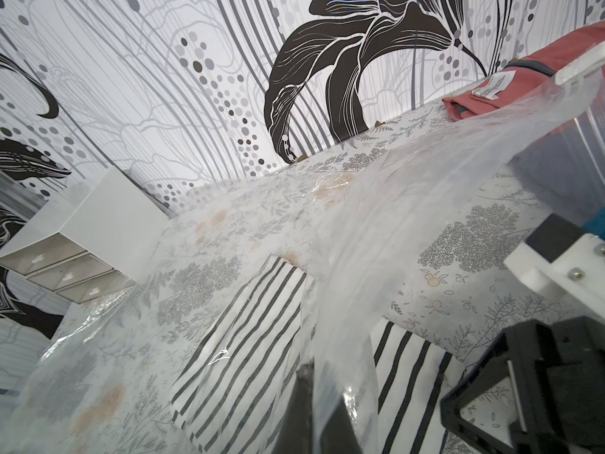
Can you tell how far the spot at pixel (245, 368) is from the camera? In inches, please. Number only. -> 11.8
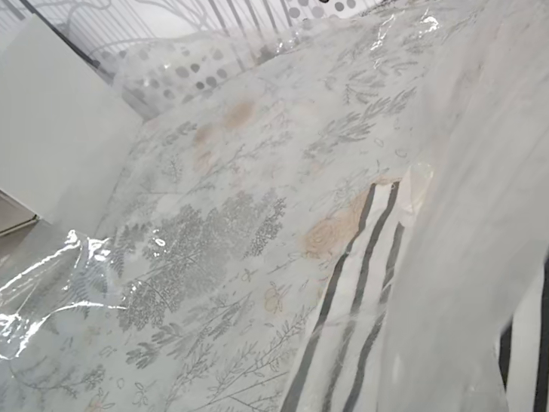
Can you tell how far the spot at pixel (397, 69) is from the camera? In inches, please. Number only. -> 15.9
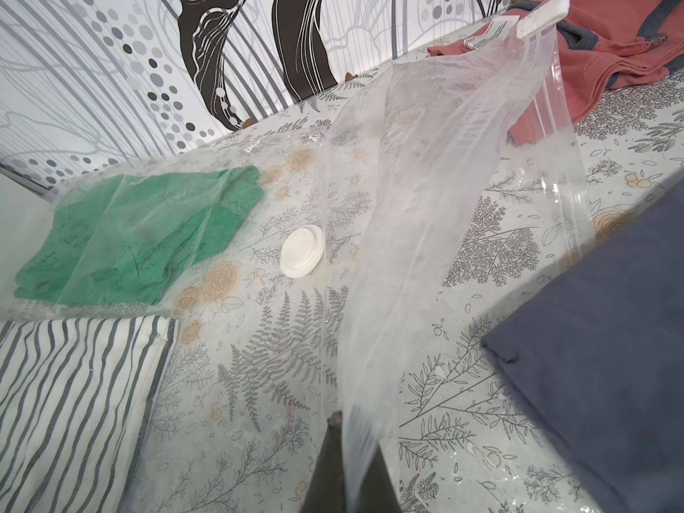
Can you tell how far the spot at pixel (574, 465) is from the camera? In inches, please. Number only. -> 6.7
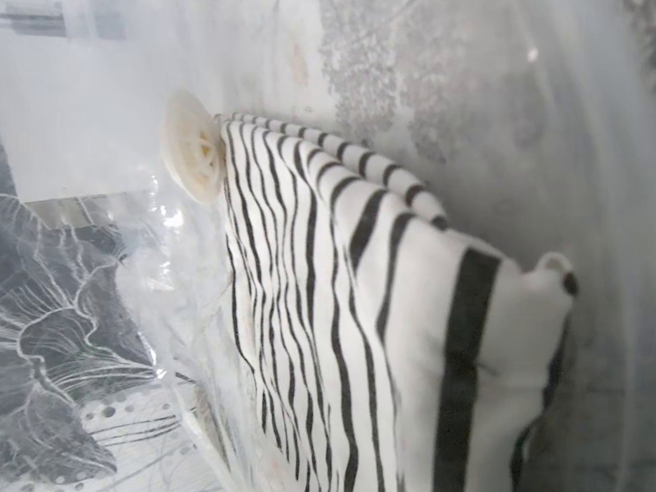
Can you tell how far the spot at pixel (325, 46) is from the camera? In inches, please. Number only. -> 5.7
